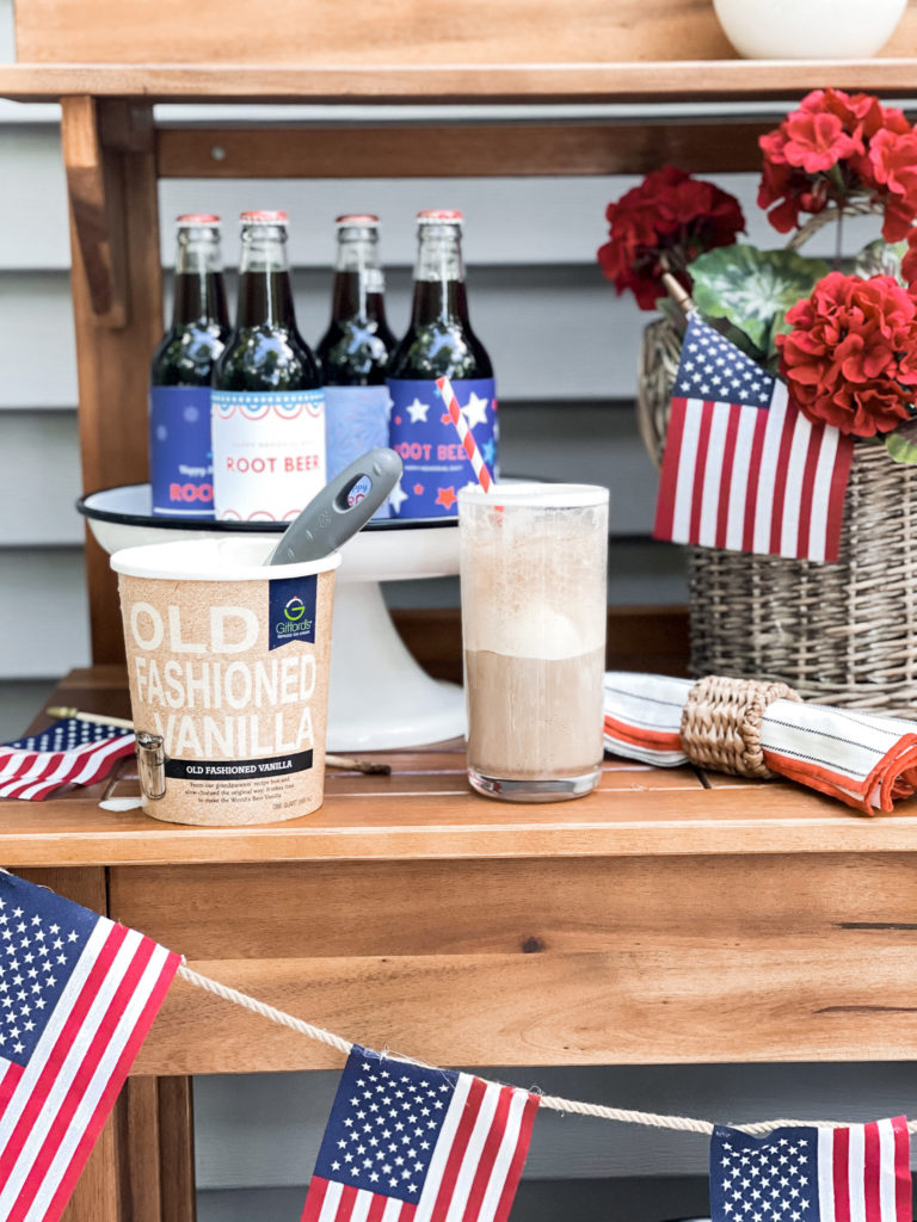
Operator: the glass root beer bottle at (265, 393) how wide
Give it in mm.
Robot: About 61mm
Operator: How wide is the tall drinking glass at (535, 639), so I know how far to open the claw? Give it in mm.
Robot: About 73mm
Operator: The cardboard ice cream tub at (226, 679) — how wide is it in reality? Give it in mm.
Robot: About 100mm
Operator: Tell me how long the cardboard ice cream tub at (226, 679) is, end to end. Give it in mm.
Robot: About 146mm
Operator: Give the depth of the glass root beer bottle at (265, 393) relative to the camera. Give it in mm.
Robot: About 1169mm
